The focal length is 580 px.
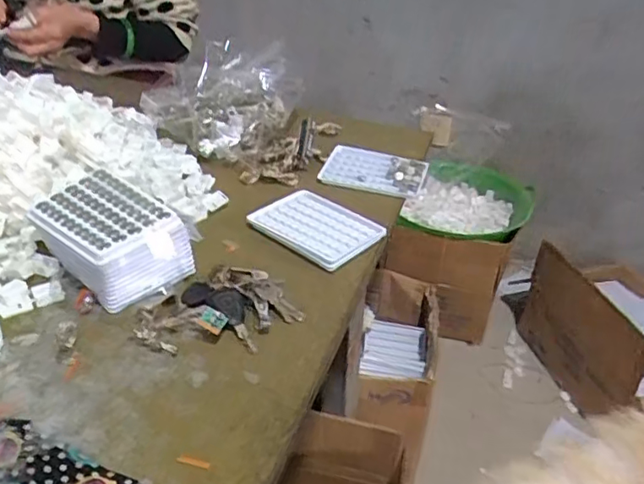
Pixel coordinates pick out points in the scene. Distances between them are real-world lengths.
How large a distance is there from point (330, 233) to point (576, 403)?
96.5 cm

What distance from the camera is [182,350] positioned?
490 millimetres

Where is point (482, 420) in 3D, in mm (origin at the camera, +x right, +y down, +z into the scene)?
(365, 406, 1321)

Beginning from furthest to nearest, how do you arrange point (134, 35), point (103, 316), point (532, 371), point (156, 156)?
point (532, 371) → point (134, 35) → point (156, 156) → point (103, 316)

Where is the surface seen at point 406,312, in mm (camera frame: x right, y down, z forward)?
(178, 149, 1225)

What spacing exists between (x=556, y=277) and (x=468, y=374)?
12.17 inches

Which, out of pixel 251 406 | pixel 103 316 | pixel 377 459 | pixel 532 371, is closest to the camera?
pixel 251 406

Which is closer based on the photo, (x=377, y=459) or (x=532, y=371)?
(x=377, y=459)

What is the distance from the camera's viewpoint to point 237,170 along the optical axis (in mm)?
777

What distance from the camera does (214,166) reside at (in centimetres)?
77.6

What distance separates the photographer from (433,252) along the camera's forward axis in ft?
4.340

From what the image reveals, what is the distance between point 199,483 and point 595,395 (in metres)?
1.104

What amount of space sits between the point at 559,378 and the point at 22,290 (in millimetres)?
1191

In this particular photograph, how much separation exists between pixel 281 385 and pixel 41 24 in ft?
2.881

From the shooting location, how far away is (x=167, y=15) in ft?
3.919

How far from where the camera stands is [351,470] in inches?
37.82

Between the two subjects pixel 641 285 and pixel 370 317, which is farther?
pixel 641 285

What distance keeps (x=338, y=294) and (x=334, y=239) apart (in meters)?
0.078

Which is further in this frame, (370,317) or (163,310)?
(370,317)

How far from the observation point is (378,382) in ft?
3.214

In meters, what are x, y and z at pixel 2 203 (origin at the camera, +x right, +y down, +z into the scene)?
(-0.325, -0.039, 0.589)

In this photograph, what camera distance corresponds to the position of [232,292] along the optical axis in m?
0.536

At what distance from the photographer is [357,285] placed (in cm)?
56.7
